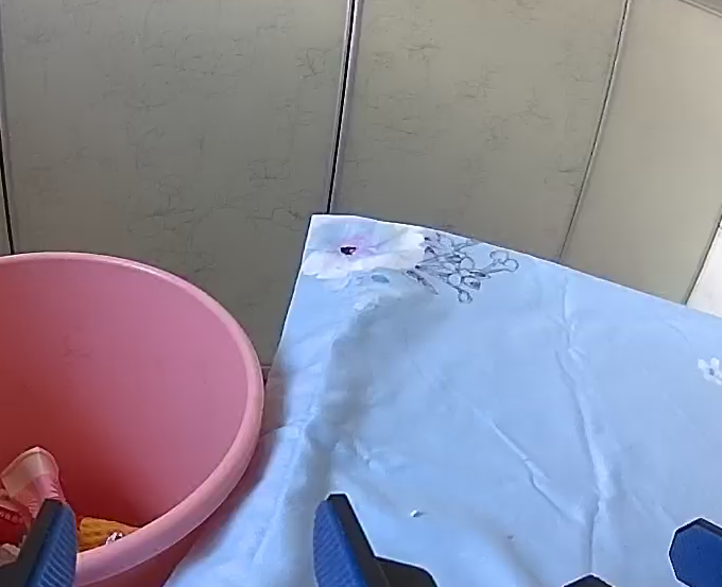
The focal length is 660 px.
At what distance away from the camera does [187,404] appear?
35.3 centimetres

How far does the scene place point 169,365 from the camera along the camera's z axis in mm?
355

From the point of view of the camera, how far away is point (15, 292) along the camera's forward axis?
344mm

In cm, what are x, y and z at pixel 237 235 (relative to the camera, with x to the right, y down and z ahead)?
(-15.3, -7.4, 81.1)

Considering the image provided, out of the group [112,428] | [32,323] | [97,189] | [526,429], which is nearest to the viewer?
[526,429]

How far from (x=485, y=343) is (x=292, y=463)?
0.16 meters

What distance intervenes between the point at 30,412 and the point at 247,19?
0.48 metres

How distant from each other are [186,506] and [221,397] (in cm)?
10.1

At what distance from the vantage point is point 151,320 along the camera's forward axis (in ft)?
1.17

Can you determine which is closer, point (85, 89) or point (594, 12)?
point (85, 89)

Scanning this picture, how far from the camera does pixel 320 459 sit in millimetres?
266

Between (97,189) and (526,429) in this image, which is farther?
(97,189)

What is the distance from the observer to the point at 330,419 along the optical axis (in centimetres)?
28.4

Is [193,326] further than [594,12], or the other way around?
[594,12]

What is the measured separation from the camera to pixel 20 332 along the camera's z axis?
35.6cm

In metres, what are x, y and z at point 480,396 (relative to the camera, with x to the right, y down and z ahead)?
(0.064, 0.052, 0.337)

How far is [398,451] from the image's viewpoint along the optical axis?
289 mm

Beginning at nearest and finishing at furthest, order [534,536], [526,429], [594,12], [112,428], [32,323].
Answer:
[534,536]
[526,429]
[32,323]
[112,428]
[594,12]

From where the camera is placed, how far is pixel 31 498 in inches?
14.17

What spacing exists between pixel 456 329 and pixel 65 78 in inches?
20.11

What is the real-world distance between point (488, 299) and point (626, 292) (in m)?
0.12

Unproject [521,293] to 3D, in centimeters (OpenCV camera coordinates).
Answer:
(10.6, -0.1, 42.0)

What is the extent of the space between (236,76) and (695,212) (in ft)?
2.74
